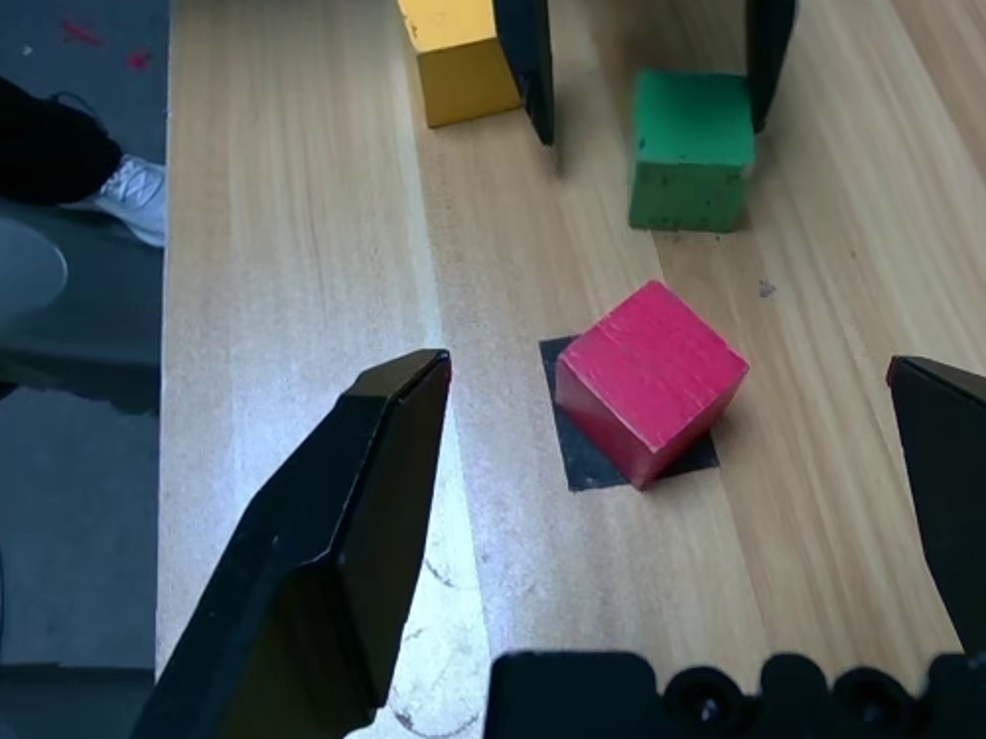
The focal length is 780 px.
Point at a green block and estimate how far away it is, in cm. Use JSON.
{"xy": [691, 117], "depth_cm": 27.0}
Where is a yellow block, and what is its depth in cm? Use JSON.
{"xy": [446, 2], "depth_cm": 28.4}
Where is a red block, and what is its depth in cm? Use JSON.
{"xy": [647, 381], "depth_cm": 22.1}
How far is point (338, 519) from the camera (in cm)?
8.1
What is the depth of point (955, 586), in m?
0.106
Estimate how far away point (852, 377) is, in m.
0.265
